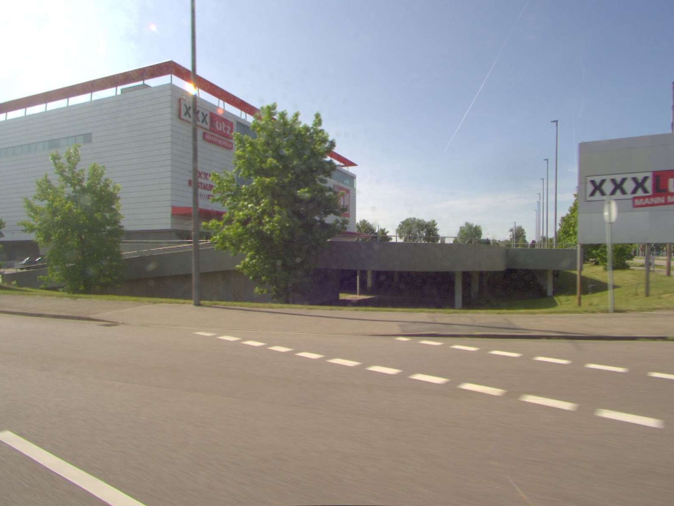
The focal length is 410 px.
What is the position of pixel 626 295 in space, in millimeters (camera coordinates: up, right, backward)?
(-1968, 13867, -19681)

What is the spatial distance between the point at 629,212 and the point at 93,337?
63.2 ft

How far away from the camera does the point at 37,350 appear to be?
7107 millimetres

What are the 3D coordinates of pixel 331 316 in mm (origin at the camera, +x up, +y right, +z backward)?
(-1593, -157, -10836)

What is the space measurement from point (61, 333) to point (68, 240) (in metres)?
16.0

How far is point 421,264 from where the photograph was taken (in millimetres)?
18897

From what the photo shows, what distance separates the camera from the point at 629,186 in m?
17.0

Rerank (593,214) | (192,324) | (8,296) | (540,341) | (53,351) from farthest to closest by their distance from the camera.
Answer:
(593,214), (8,296), (192,324), (540,341), (53,351)

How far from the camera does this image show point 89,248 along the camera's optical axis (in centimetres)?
2300

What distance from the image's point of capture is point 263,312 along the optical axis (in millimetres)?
11497

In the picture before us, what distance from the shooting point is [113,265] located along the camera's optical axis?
24.0 m

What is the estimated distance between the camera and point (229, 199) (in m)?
18.2

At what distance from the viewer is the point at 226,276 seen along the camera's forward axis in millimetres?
23248

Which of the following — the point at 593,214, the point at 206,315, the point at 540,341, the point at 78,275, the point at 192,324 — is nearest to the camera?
the point at 540,341

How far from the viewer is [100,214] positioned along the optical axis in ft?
79.0

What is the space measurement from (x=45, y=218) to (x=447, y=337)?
2440 cm

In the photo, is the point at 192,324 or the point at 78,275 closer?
the point at 192,324

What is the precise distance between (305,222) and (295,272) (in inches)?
85.1

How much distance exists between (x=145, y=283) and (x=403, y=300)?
53.6ft

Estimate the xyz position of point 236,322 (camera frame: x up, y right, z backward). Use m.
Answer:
(-1.64, -2.43, -10.05)

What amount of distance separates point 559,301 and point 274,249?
16629mm

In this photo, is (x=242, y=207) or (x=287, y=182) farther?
(x=242, y=207)

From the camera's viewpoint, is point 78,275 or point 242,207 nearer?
point 242,207
